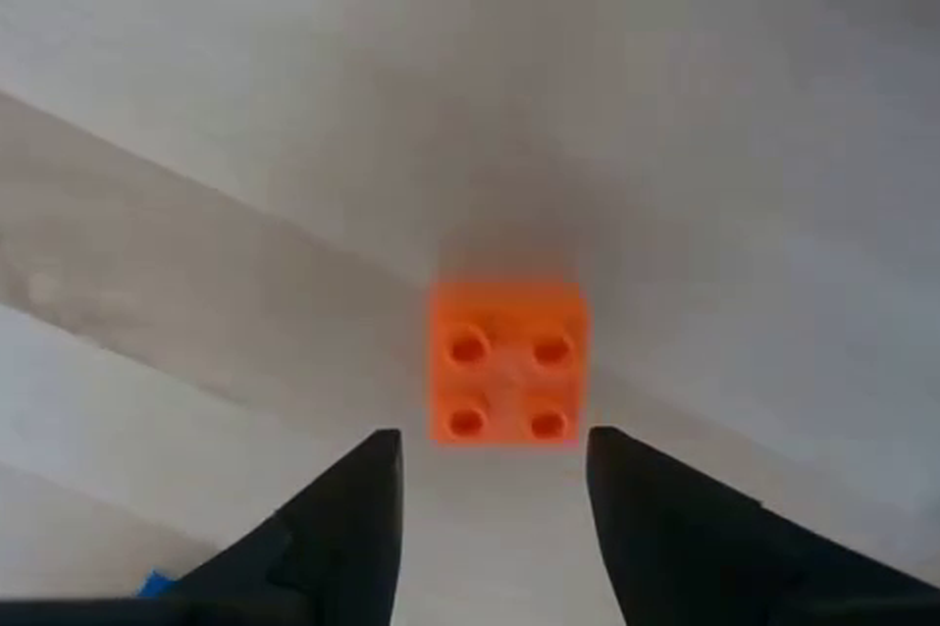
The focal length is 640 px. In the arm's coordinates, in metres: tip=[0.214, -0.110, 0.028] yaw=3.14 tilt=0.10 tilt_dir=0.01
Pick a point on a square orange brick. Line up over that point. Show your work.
Square orange brick: pixel (505, 367)
Going straight down, the gripper lands at: (495, 398)
Offset right in the picture: about 0.001 m
Offset up in the picture: about 0.006 m
Picture right, in the arm's axes = (cos(yaw), sin(yaw)) = (cos(3.14), sin(3.14)) = (-1.000, 0.002)
Picture up, in the arm's axes = (-sin(yaw), cos(yaw)) = (-0.002, -1.000)
Move = offset right * picture right + offset up * picture up = 0.001 * (-1.000, 0.002) + 0.006 * (-0.002, -1.000) = (-0.001, -0.006) m
Target = tip + move = (0.214, -0.110) + (-0.001, -0.006) = (0.213, -0.116) m
Distance to move = sqrt((-0.001)^2 + (-0.006)^2) = 0.006 m
Lined up before the move (within 0.02 m)? 0.006 < 0.02, so yes
